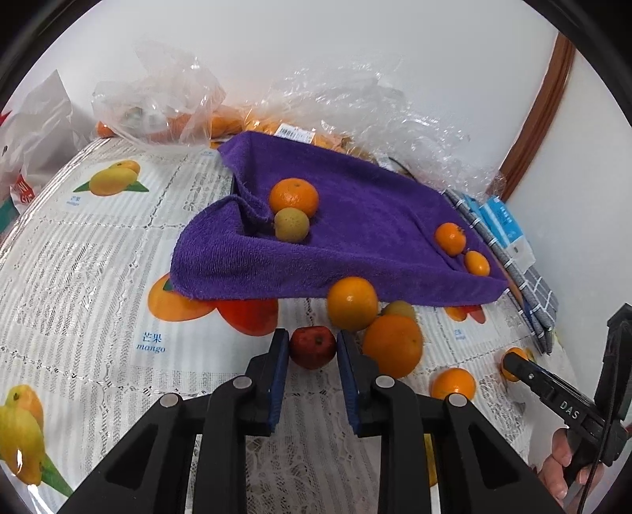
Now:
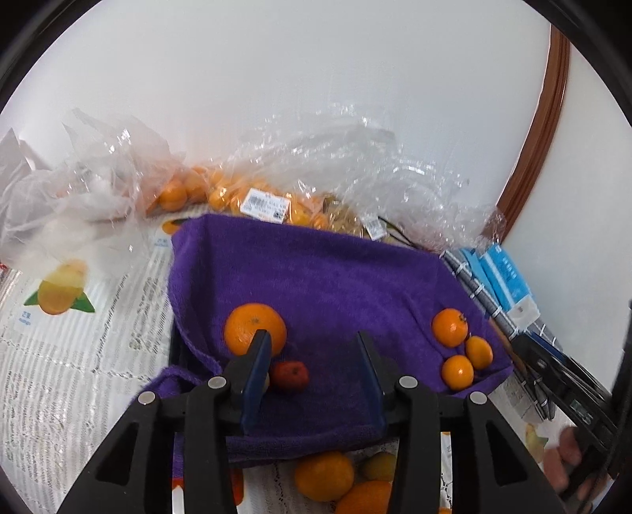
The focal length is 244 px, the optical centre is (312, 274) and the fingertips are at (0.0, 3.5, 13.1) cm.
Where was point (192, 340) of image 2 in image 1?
[247, 188]
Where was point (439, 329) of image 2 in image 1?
[441, 236]
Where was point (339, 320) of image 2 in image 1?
[357, 214]
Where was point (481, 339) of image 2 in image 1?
[479, 253]
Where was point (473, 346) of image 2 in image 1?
[471, 258]
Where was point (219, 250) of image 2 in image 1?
[259, 157]
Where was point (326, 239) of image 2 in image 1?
[346, 160]
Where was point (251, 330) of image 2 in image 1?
[292, 193]
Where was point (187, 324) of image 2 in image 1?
[244, 180]
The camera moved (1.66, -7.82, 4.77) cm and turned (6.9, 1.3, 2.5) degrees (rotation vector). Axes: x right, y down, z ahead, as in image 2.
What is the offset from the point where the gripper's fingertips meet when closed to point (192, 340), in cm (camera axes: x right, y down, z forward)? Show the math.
Same point in image 1: (247, 188)
Lens distortion: too large to triangulate
Depth: about 12.6 cm
Right of the camera: about -7.0 cm
Down from the camera: about 3.8 cm
From the fingertips = (right, down, depth) - fingertips = (-7.0, 3.8, 12.6) - (0.0, 3.5, 13.1) = (-7.0, 0.3, -0.5) cm
Between the fingers? no
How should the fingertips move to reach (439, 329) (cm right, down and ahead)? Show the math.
Same point in image 1: (441, 236)
Lens distortion: too large to triangulate
Depth: about 22.7 cm
Right of the camera: about 13.4 cm
Down from the camera: about 5.9 cm
From the fingertips = (right, down, depth) - fingertips = (13.4, 5.9, 22.7) - (0.0, 3.5, 13.1) = (13.4, 2.4, 9.6) cm
Between the fingers? no
